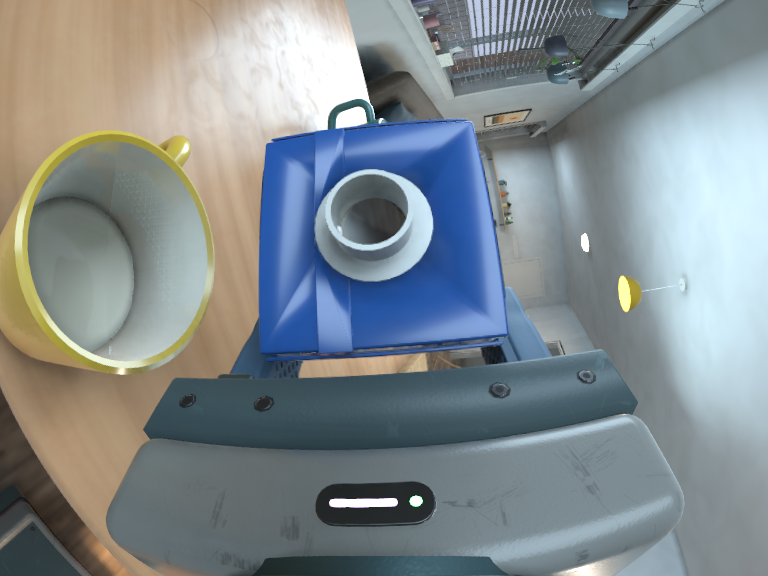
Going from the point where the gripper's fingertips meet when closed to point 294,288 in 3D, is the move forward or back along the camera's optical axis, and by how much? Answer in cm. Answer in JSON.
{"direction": "back", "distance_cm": 7.1}

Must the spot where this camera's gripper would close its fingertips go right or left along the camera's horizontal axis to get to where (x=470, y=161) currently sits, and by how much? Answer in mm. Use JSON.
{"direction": "right", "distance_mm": 23}

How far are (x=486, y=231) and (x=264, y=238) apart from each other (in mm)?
62

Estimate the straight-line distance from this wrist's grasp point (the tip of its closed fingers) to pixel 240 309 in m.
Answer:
0.153

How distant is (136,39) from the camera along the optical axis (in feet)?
0.530

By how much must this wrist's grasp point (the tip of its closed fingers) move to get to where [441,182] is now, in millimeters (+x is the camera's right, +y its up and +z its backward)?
(14, 28, 68)

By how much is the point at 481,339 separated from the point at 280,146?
83mm

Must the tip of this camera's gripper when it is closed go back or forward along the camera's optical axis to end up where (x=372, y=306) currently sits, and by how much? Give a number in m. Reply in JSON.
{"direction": "back", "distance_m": 0.074}

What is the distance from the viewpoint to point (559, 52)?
1.351 m

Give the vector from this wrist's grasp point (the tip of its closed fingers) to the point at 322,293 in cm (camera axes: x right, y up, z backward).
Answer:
(-1.8, -0.4, 7.3)

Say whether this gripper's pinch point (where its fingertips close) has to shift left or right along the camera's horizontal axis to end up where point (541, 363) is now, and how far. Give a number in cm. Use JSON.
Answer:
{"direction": "right", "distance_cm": 3.4}

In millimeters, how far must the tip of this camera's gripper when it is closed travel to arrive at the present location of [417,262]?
73

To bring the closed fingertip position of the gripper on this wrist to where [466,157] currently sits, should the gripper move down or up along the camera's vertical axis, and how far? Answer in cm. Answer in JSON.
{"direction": "up", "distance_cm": 3.6}

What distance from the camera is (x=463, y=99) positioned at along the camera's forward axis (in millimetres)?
2931

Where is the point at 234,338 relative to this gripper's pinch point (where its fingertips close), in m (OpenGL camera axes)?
(-0.116, -0.041, -0.088)

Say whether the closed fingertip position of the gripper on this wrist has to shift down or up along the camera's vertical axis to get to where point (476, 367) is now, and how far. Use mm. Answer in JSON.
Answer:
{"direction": "down", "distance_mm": 20}

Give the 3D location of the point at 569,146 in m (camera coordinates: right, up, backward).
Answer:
(2.953, 2.252, -4.786)

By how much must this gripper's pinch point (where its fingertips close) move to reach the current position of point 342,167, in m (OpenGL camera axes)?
(-0.014, 0.033, 0.066)

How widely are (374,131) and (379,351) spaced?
6.5cm

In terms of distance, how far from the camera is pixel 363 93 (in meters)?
0.630
